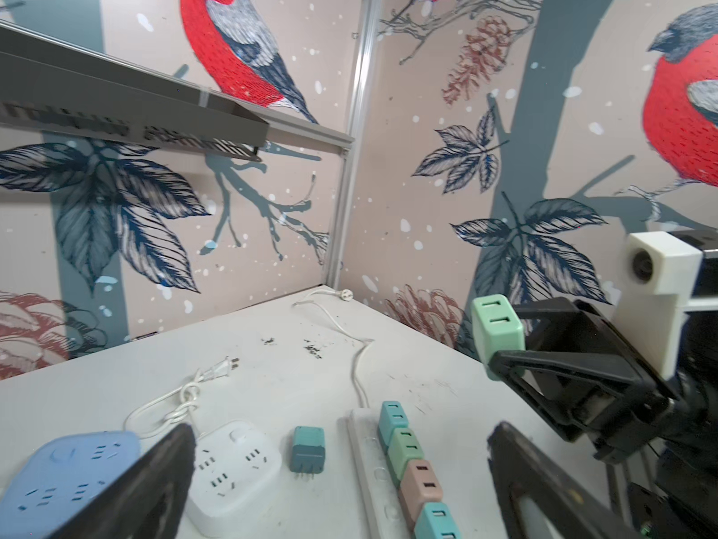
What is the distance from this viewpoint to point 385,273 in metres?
0.888

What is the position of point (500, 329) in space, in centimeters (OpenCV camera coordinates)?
(9.6, 3.8, 21.4)

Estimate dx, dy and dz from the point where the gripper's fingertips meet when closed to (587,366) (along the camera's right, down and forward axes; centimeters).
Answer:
(15.3, 0.9, 11.0)

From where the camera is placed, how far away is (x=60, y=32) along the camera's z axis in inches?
14.66

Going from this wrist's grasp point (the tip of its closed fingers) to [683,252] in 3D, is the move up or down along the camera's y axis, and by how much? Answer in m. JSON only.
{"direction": "up", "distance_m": 0.059}

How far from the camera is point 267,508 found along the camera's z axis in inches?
12.98

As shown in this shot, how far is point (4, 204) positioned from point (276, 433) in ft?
1.531

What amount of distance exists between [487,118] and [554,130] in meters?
0.130

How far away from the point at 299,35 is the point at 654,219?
2.546 ft

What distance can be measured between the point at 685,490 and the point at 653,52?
0.587 meters

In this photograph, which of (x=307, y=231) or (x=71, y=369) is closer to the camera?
(x=71, y=369)

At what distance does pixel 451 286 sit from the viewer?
77.9 centimetres

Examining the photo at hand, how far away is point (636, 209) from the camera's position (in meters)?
0.566

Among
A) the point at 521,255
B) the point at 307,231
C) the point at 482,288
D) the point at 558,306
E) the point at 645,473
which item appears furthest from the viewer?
the point at 307,231

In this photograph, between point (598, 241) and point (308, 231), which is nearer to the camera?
point (598, 241)

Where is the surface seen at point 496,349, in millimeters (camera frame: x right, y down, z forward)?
(94, 51, 217)

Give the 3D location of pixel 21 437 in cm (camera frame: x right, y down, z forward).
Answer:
(-39.8, 18.4, 33.5)

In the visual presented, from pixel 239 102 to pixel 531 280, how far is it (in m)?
0.686

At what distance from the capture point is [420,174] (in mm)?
776

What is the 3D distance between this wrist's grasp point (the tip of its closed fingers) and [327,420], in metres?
0.402

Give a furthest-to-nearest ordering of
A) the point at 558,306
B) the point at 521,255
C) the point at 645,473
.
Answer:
the point at 521,255 > the point at 645,473 > the point at 558,306

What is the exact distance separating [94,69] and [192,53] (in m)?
0.184

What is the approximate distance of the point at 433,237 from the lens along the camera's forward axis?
2.562 feet

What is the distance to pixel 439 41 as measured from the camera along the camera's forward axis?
69.7cm

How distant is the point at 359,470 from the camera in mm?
380

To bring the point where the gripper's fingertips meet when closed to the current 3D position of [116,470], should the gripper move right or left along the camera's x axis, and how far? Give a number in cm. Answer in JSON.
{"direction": "left", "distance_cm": 24.4}

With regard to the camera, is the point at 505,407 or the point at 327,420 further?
the point at 505,407
